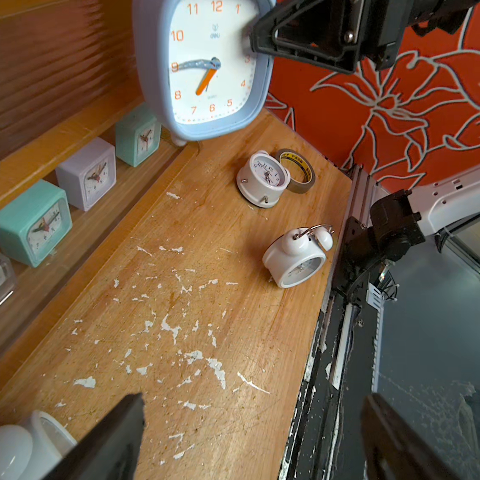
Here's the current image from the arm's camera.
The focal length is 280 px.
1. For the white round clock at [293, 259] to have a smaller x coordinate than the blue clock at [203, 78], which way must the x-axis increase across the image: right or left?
left
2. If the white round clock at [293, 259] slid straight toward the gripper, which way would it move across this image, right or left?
left
